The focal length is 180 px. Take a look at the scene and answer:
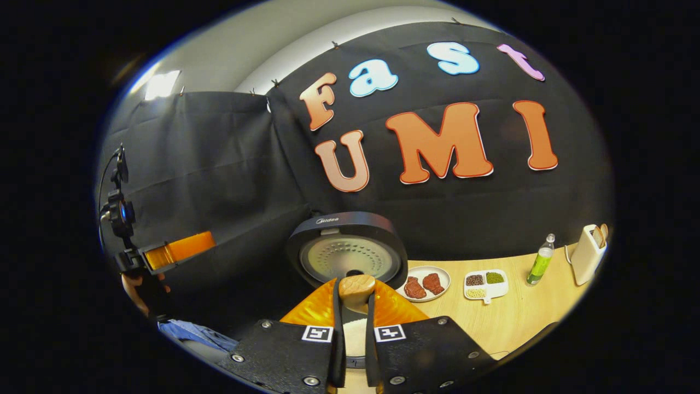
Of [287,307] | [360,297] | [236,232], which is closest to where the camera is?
[360,297]

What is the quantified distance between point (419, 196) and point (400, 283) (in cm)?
43.5

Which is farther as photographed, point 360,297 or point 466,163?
point 466,163

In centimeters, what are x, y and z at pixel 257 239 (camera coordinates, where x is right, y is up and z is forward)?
(-47.4, -22.4, 77.7)

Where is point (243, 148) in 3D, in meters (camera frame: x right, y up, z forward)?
(-0.622, 0.346, 0.822)

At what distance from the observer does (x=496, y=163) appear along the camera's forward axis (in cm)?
44.0

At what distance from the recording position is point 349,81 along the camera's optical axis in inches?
25.45

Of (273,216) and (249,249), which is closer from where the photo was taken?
(249,249)

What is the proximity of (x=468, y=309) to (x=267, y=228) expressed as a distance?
3.156ft

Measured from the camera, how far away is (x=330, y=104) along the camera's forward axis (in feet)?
2.46

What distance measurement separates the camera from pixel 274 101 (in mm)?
958

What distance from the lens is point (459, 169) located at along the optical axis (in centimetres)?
53.5

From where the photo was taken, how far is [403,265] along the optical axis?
0.956 feet

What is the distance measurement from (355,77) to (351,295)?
896mm

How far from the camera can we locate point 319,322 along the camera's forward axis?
72mm

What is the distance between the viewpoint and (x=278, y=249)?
0.86 metres

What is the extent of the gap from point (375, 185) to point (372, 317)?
713 millimetres

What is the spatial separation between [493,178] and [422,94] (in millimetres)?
437

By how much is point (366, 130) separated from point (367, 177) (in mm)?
237

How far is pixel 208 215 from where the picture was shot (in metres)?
0.60

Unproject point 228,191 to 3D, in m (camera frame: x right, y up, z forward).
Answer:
(-0.613, 0.056, 0.713)

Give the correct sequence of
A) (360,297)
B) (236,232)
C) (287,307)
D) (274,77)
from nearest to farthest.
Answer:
(360,297)
(236,232)
(287,307)
(274,77)

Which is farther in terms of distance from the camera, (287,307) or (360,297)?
(287,307)
